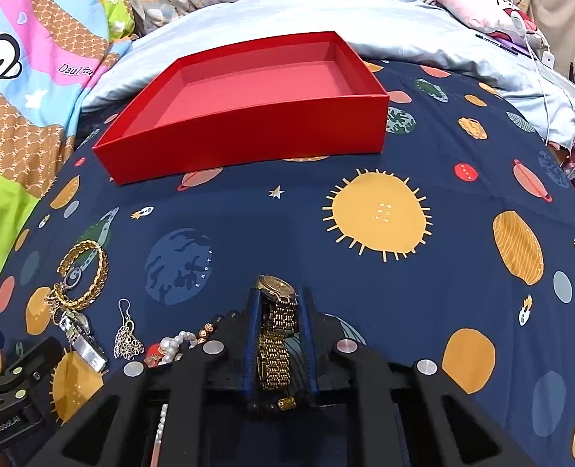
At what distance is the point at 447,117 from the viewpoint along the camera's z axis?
0.215 metres

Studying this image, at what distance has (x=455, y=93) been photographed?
249 mm

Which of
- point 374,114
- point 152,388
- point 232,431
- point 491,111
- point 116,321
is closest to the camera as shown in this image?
point 152,388

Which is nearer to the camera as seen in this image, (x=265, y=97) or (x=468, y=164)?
(x=468, y=164)

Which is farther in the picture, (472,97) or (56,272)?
(472,97)

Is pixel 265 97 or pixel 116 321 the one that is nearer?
pixel 116 321

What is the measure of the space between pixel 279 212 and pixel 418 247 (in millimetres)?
88

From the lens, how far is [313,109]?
0.157 meters

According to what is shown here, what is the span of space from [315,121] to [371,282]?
110mm

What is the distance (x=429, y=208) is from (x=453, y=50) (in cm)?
36.1

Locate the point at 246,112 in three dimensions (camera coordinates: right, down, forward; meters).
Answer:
(-0.027, -0.080, 0.159)

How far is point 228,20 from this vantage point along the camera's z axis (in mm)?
537

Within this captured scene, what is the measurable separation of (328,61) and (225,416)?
0.410 meters

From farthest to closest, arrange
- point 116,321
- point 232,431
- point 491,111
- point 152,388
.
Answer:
point 491,111 > point 116,321 > point 232,431 > point 152,388

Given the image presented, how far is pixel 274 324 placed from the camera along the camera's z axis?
11.7 centimetres

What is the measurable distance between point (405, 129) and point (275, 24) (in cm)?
41.0

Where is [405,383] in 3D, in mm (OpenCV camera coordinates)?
(36, 45, 64)

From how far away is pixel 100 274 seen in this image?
0.502ft

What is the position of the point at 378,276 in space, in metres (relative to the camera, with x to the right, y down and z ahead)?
(0.049, 0.023, 0.134)

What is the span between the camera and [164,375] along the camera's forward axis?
0.067 m

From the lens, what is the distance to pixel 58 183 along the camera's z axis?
0.837 ft

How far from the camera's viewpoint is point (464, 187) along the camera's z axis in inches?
6.28

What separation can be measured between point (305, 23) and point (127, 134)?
411 millimetres
